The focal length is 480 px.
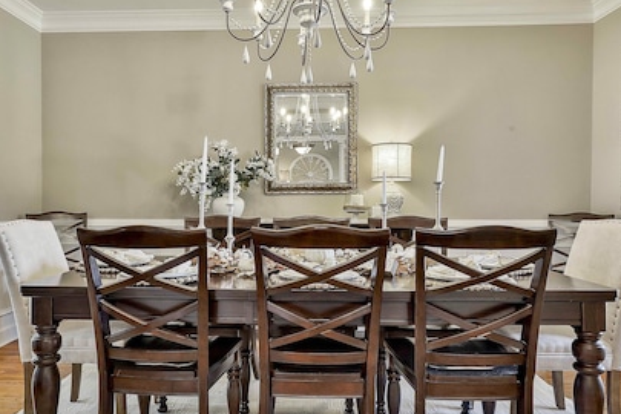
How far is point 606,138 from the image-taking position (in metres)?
3.94

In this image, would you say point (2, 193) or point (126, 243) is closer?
point (126, 243)

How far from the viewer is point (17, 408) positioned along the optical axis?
95.6 inches

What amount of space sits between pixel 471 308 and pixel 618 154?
9.29ft

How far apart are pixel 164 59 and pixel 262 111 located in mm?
969

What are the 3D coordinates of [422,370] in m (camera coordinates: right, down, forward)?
(0.38, 0.56, 1.66)

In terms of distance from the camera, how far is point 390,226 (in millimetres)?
3584

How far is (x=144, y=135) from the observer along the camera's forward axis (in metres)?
4.08

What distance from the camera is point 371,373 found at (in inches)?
65.2

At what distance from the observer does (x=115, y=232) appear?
61.4 inches

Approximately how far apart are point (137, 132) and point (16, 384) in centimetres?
218

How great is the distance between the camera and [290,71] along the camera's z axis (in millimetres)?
4068

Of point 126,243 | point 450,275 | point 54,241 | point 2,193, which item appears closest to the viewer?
point 126,243

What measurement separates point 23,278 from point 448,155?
10.8 ft

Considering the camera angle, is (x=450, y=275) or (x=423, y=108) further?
(x=423, y=108)

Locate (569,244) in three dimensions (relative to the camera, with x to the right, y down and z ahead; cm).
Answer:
(198, 29, 376)

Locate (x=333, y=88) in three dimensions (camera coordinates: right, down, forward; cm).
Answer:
(19, -100, 405)

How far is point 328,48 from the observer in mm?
4070

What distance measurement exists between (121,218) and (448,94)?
3.00 meters

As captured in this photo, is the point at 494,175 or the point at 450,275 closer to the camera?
the point at 450,275

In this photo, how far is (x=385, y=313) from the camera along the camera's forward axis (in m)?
1.72

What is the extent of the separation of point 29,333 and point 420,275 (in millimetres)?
1735

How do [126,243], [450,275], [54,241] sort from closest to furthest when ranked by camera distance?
[126,243]
[450,275]
[54,241]
